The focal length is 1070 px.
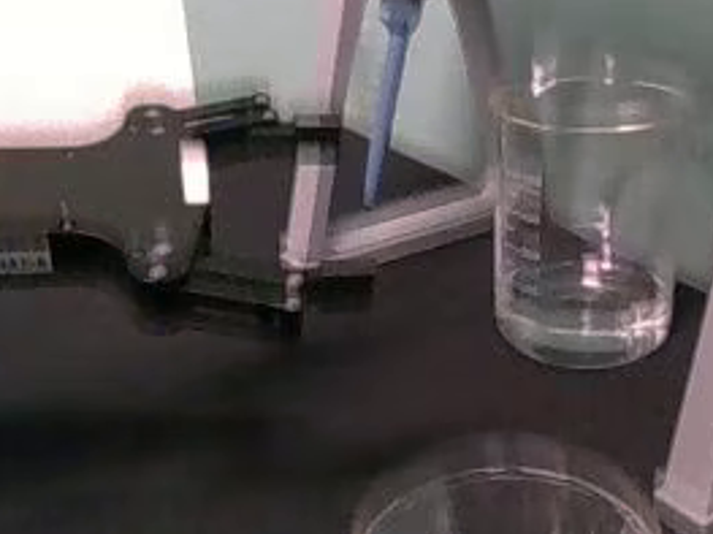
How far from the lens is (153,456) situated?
1.450 feet

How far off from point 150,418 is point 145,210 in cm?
14.6

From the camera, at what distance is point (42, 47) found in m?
1.065

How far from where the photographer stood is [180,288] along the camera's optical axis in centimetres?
33.9

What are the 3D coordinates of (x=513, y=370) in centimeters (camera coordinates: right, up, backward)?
(7.3, -4.8, -49.1)

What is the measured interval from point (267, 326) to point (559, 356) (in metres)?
0.194

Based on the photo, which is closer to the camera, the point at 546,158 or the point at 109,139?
the point at 109,139

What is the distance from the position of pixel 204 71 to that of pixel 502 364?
693 millimetres

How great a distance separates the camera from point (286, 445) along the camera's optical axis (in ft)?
1.450

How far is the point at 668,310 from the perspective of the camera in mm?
509

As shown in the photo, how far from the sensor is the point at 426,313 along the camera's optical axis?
548mm

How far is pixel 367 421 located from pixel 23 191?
176 millimetres

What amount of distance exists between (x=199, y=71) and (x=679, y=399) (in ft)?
2.508

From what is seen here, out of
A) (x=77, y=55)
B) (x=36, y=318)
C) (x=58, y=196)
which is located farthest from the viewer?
(x=77, y=55)

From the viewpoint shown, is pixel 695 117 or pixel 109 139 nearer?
pixel 109 139

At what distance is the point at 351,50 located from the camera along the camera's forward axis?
1.819 feet

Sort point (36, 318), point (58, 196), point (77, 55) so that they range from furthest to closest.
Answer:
1. point (77, 55)
2. point (36, 318)
3. point (58, 196)

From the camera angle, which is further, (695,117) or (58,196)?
(695,117)

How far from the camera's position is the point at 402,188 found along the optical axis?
728mm

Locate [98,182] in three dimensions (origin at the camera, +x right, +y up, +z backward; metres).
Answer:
(-0.083, 0.027, -0.359)

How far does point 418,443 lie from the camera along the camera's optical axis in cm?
43.9

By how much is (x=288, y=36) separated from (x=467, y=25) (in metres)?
0.348

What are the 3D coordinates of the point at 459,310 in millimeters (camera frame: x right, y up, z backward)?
(54, -23, -550)
